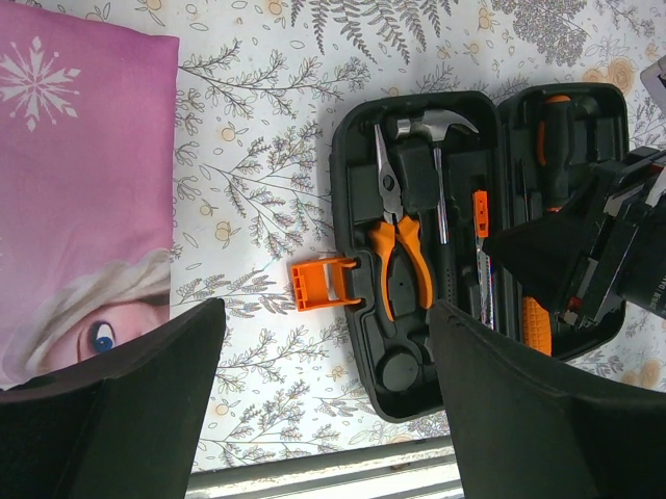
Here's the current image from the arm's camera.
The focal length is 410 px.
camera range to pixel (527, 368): 8.3 centimeters
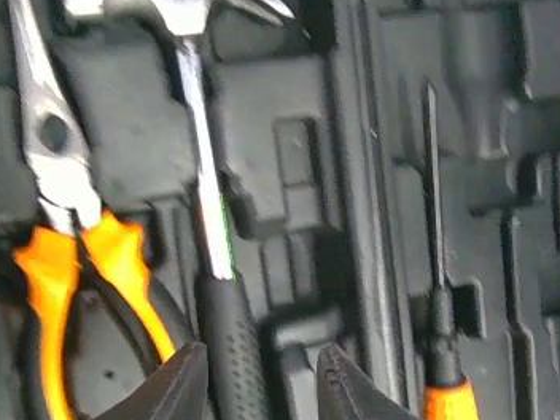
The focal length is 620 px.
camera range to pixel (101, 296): 20.3 centimeters
